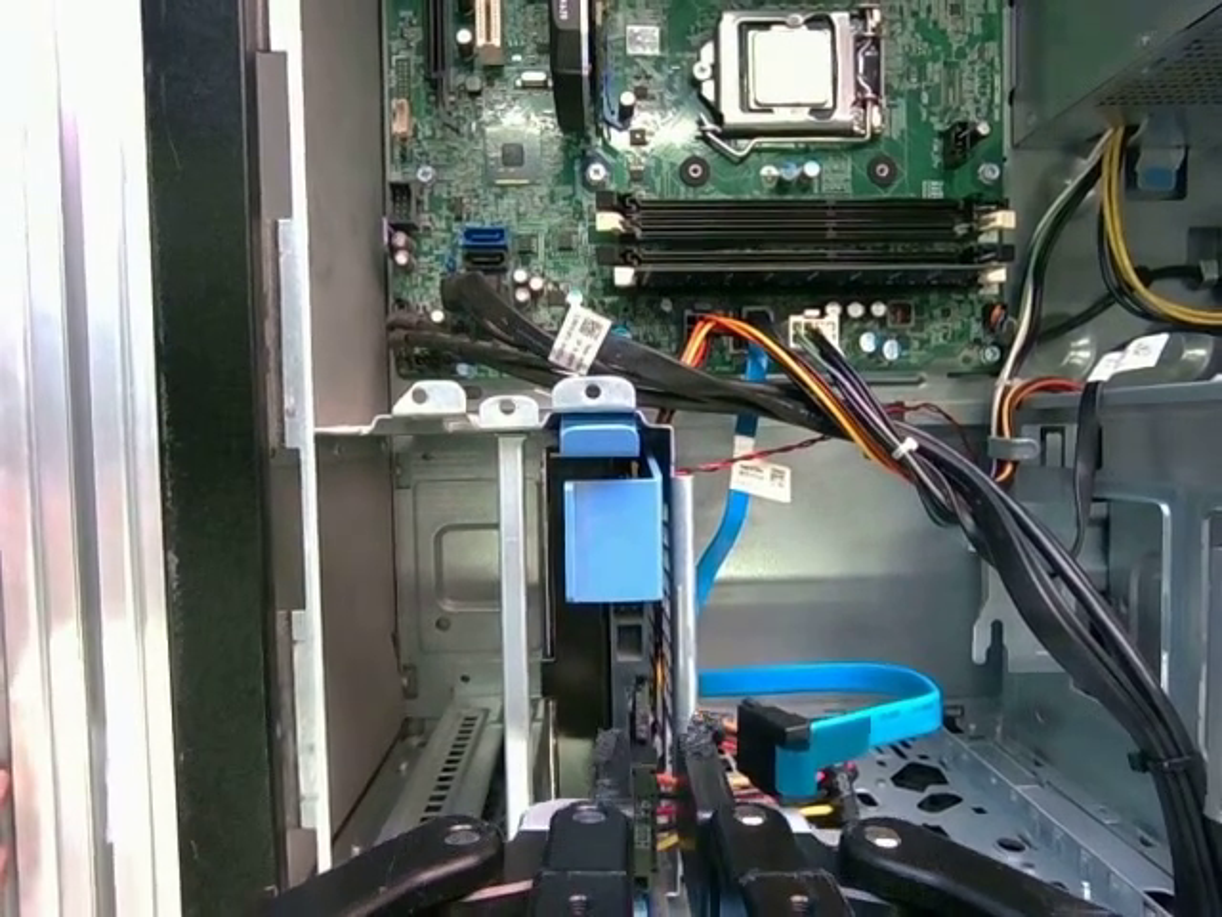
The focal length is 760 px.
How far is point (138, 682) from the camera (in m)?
0.143
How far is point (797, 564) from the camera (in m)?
0.323
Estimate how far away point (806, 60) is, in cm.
29.1
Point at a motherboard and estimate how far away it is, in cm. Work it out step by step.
Pixel: (655, 163)
Edge pixels: (388, 187), (1003, 187)
Size in the image = 1003 - 388 = 615 px
True size ≈ 24.1 cm
Depth = focal length * true size / size in the image = 760 * 24.1 / 615 = 29.8 cm
